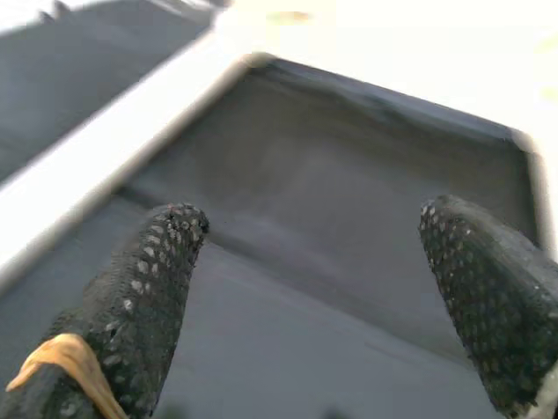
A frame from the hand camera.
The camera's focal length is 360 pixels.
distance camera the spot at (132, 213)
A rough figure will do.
0.24 meters.

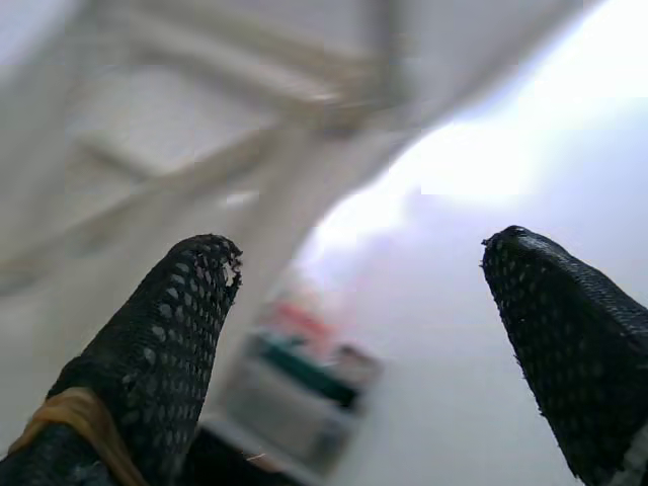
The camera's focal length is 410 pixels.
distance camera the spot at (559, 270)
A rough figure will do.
0.07 meters.

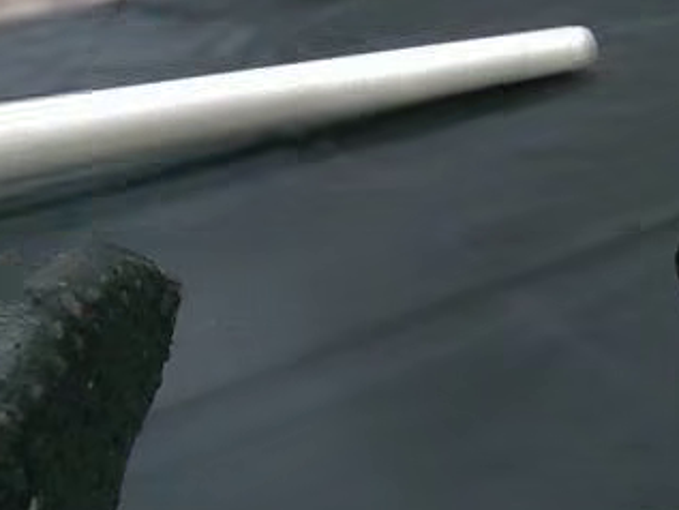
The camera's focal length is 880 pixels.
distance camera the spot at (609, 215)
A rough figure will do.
0.38 meters.

